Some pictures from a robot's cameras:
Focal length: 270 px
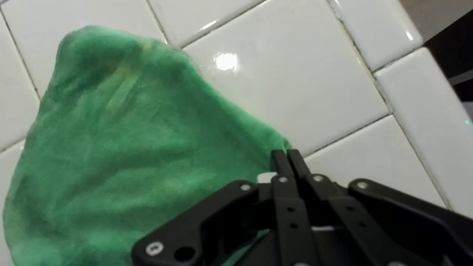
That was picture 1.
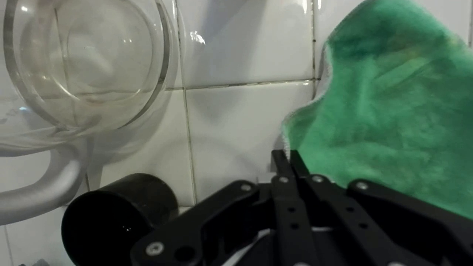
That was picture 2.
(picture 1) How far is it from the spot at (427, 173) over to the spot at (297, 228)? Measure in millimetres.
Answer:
135 mm
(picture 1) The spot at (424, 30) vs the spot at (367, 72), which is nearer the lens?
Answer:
the spot at (367, 72)
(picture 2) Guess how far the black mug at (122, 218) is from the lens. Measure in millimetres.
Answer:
270 mm
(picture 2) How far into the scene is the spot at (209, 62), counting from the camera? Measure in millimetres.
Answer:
237 mm
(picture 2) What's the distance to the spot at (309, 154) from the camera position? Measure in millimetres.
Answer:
224 mm
